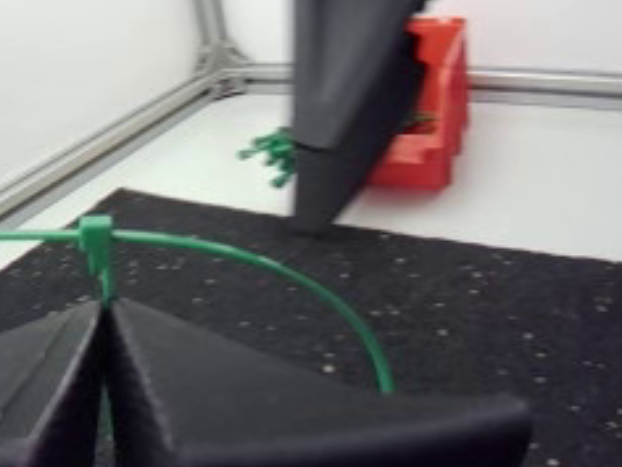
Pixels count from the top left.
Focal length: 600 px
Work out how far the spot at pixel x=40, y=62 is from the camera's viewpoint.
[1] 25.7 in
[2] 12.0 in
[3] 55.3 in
1
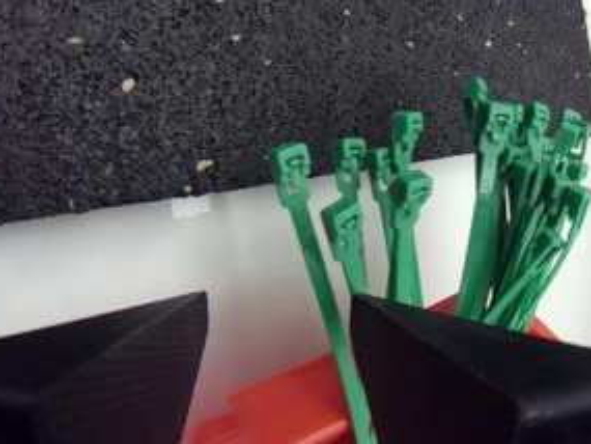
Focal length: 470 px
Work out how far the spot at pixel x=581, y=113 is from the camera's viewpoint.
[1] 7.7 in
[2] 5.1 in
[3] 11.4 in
3
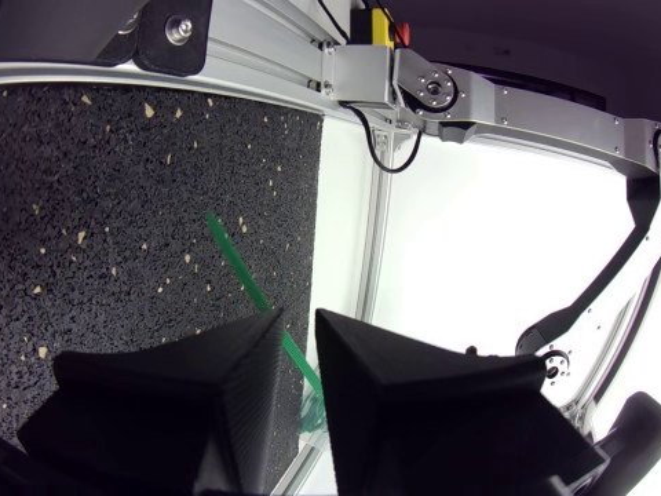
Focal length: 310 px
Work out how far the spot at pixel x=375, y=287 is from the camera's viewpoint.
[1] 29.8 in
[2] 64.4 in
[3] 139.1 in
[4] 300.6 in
1
